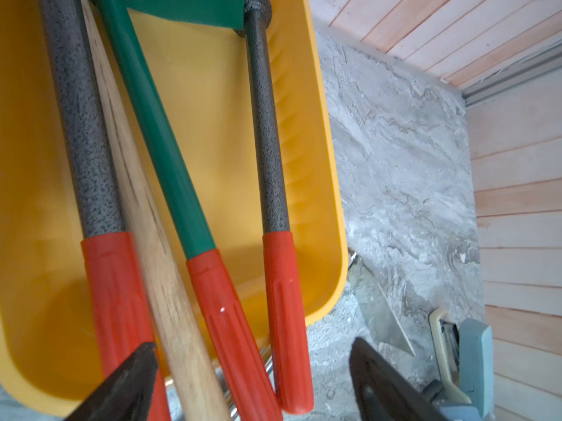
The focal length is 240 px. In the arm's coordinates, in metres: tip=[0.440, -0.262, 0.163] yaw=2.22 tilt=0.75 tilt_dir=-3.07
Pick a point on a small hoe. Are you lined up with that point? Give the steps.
Small hoe: pixel (149, 233)
Where the gripper would land, going straight down: (212, 316)
Error right in the picture ≈ -0.036 m
Error up in the picture ≈ 0.046 m
Picture right, in the arm's axes = (cos(yaw), sin(yaw)) = (cos(2.22), sin(2.22)) = (-0.605, 0.797)
Picture up, in the arm's axes = (-sin(yaw), cos(yaw)) = (-0.797, -0.605)
Move = error right · picture right + error up · picture up = -0.036 · (-0.605, 0.797) + 0.046 · (-0.797, -0.605) = (-0.015, -0.057) m
New position = tip + move = (0.440, -0.262) + (-0.015, -0.057) = (0.425, -0.319) m
Distance to move = √((-0.015)² + (-0.057)²) = 0.059 m
Lined up (within 0.02 m)? 0.059 ≥ 0.02, so no
